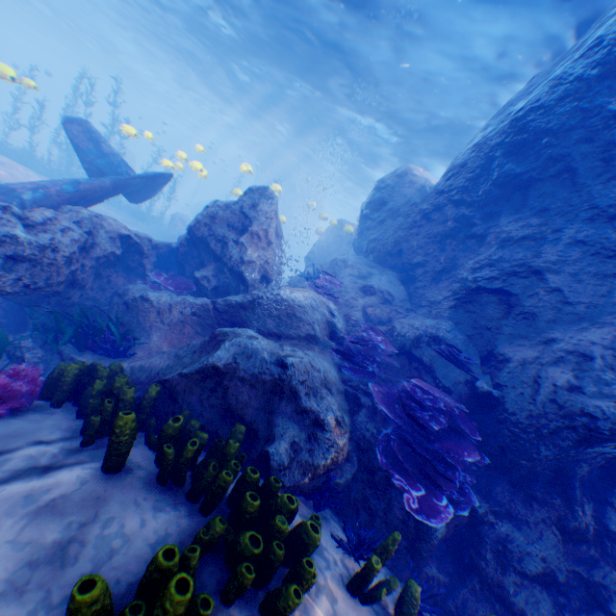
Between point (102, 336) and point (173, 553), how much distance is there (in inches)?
206

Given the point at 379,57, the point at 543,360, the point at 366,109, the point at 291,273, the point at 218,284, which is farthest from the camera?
the point at 291,273

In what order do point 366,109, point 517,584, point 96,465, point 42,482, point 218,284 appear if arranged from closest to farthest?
point 42,482
point 96,465
point 517,584
point 218,284
point 366,109

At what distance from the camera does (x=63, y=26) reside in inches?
1345

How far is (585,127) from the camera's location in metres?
5.99

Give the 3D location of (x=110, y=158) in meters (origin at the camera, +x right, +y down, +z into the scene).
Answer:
(-6.53, -4.94, 10.16)

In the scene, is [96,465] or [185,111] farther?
[185,111]

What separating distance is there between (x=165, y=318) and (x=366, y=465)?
511cm

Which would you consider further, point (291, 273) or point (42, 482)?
point (291, 273)

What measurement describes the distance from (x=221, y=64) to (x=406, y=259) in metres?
22.7

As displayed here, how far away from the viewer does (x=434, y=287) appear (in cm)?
823

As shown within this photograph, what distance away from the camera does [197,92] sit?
32.3 metres

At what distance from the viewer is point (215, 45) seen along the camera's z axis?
20031mm

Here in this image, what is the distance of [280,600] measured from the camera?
2.29m

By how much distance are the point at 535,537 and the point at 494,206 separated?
6.70 metres

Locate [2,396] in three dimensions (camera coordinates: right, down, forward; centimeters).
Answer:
(-360, 104, 362)

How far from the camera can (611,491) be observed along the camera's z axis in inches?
171

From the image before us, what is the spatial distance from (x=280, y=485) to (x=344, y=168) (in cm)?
3315

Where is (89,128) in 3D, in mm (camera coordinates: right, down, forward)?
(-7148, -5860, 10055)

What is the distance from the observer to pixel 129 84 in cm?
4609

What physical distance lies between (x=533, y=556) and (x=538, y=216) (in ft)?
19.9

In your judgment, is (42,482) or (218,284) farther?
(218,284)

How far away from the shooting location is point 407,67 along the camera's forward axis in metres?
13.0
